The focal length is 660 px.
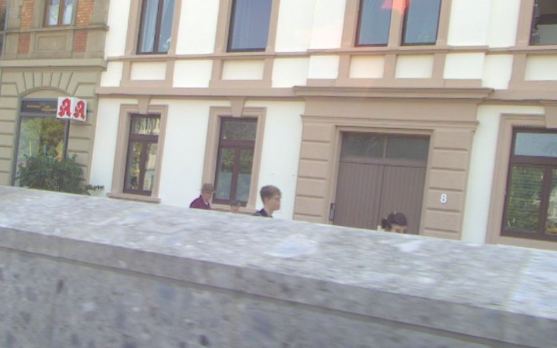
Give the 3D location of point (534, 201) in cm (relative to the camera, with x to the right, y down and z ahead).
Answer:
(446, 50, 1217)

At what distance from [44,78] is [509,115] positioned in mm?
11281

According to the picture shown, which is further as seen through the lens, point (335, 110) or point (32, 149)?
point (32, 149)

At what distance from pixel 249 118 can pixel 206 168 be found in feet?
4.69

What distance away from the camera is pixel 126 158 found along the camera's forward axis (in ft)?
52.3

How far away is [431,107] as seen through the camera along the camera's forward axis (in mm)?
12709

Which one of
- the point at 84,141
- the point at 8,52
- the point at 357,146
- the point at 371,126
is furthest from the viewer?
the point at 8,52

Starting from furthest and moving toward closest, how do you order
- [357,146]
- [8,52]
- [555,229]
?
1. [8,52]
2. [357,146]
3. [555,229]

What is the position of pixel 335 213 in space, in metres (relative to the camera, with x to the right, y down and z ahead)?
(1.14, 0.79, 13.57)

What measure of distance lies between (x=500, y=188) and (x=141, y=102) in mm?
8188

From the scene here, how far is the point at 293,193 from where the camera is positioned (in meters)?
13.8

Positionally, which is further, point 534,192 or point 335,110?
point 335,110

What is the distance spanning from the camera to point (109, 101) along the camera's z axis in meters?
16.1

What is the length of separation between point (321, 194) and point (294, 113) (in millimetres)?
1827

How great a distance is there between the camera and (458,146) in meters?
12.4

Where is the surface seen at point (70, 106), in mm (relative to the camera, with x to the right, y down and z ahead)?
(-5079, -1592, 15681)

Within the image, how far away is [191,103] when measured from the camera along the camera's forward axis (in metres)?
15.1

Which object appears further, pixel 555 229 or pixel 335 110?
pixel 335 110

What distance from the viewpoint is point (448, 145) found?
490 inches

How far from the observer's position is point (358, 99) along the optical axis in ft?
43.6

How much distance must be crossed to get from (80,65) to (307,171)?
6754 mm

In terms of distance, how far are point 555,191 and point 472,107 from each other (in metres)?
1.99

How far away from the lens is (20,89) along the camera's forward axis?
17195mm
